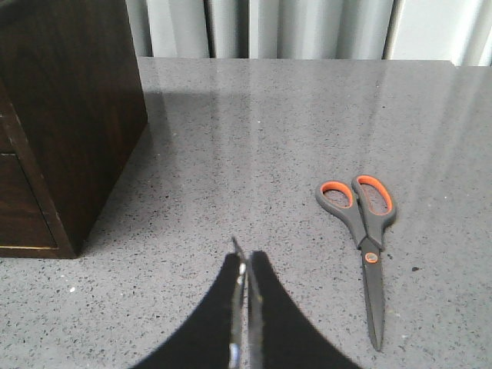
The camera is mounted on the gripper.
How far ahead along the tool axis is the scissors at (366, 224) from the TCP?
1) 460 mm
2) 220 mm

2) 220 mm

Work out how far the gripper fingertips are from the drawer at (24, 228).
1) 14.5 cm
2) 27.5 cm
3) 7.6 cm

2) 27.5 cm

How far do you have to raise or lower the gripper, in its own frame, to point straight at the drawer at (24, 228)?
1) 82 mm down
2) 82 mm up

1) 82 mm down

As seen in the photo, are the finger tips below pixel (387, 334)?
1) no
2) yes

1) no

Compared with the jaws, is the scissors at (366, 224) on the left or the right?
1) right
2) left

1) right

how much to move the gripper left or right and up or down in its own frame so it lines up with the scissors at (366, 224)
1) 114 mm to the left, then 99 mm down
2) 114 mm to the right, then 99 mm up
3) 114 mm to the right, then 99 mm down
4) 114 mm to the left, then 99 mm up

3) 114 mm to the right, then 99 mm down

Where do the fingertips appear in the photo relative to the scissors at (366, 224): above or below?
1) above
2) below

2) below

